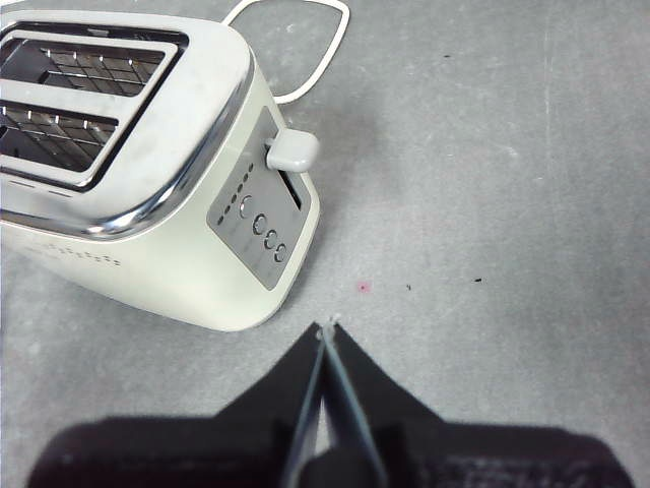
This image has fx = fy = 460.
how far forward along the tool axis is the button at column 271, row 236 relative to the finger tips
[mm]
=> Still 175 mm.
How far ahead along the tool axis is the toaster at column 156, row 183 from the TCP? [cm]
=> I'd say 10.5 cm.
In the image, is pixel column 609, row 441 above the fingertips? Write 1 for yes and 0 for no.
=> 0.
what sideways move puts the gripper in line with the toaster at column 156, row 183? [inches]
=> 3.4 in to the left, approximately.
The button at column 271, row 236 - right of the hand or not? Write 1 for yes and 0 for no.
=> 0
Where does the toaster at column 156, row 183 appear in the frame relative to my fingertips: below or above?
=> In the frame, the toaster at column 156, row 183 is above the fingertips.
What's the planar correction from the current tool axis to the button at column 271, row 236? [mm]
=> It's 41 mm to the left and 36 mm down in the gripper's frame.
